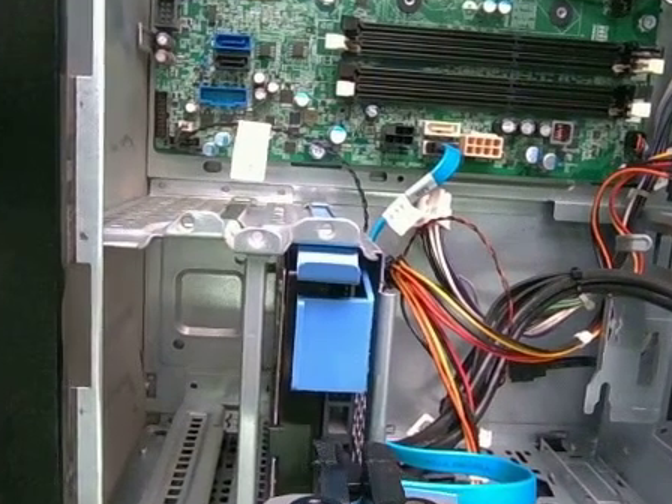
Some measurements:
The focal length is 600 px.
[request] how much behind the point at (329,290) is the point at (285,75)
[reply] Something like 12.0 centimeters.
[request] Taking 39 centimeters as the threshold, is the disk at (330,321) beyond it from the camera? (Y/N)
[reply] N
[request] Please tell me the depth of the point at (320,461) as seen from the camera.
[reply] 16.9 centimeters.
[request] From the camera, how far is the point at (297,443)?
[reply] Around 16.9 centimeters.
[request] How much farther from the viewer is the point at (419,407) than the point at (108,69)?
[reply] That's about 10.6 centimeters.
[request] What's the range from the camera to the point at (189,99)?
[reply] Roughly 27.8 centimeters from the viewpoint.
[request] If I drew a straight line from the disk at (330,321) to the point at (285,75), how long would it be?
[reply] I get 16.0 centimeters.
